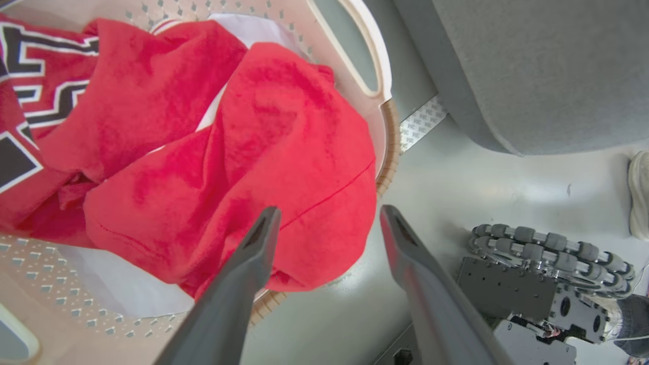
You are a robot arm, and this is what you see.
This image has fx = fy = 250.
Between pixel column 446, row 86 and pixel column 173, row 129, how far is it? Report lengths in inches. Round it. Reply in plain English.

I'd say 12 in.

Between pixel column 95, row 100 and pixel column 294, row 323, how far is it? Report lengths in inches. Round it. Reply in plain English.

I'd say 13 in.

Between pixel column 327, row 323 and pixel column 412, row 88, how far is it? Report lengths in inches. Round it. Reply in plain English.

I'd say 15 in.

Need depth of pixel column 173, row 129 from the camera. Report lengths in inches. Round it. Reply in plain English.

Approximately 8 in.

